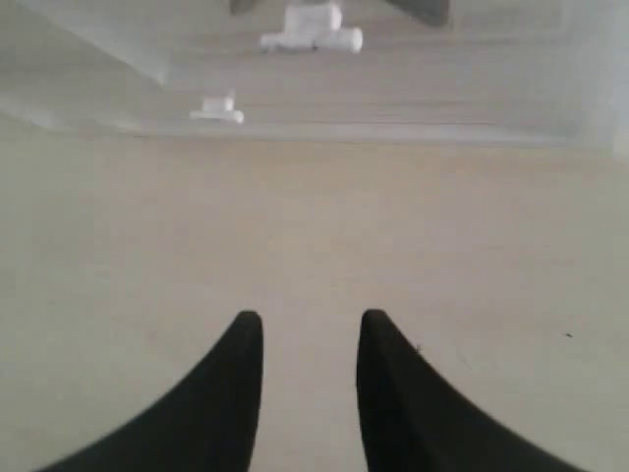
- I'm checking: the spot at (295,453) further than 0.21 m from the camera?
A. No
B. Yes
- B.
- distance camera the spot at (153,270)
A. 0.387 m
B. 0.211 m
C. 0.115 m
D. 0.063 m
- A.
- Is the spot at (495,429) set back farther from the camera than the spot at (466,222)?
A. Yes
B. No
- B.
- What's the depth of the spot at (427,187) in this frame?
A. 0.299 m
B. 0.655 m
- A.
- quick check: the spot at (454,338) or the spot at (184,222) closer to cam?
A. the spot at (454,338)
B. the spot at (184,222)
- A.
